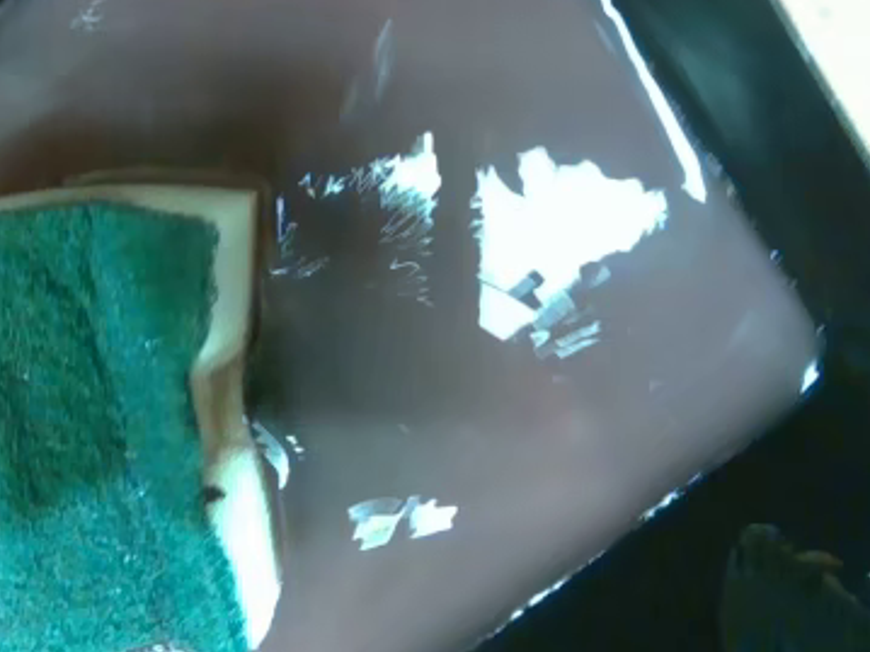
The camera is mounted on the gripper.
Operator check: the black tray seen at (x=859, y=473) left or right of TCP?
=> right
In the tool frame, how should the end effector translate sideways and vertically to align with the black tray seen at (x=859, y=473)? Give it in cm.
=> right 10.6; down 3.3
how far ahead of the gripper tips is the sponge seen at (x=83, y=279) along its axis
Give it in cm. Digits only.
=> 3.4
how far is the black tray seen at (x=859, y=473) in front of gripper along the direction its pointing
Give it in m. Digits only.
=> 0.055
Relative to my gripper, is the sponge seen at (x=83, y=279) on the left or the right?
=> left
